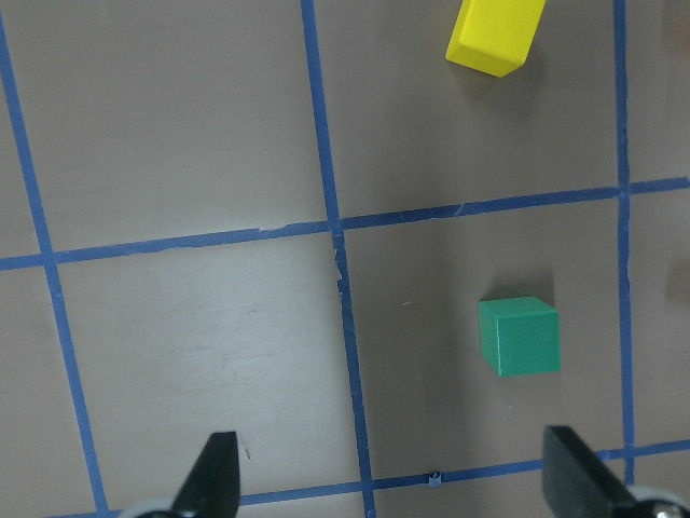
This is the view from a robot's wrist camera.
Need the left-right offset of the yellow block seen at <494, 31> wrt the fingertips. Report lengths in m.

0.088 metres right.

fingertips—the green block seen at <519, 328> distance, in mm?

About 252 millimetres.

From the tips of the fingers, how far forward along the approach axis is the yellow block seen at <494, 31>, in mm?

Still 211 millimetres.

